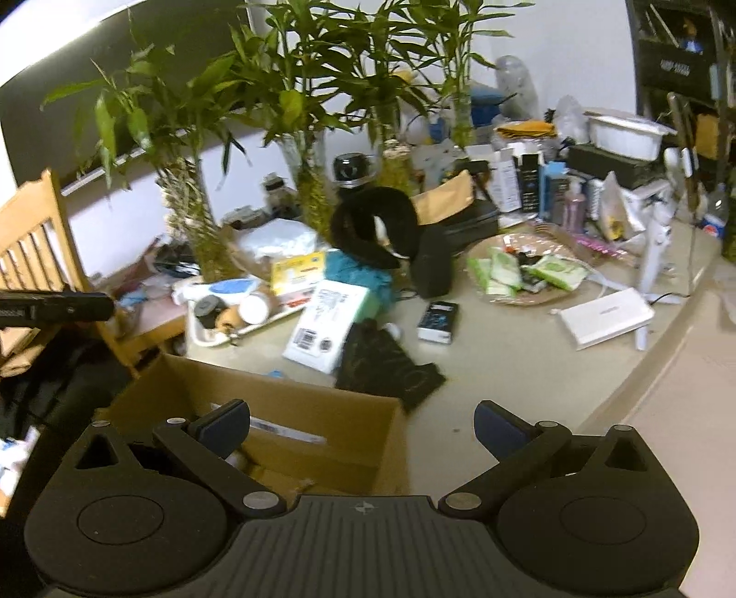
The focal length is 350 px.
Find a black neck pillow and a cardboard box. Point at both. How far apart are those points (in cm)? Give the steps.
Black neck pillow: pixel (351, 225), depth: about 59.1 cm
Cardboard box: pixel (353, 449), depth: about 26.1 cm
Offset in the image plane: about 26.9 cm
Depth offset = 59.1 - 26.1 = 33.0 cm
Straight-line distance = sqrt(offset in the image plane^2 + depth offset^2) = sqrt(26.9^2 + 33.0^2) = 42.6 cm
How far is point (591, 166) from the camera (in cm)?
63.8
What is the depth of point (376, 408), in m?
0.231
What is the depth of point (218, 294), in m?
0.626
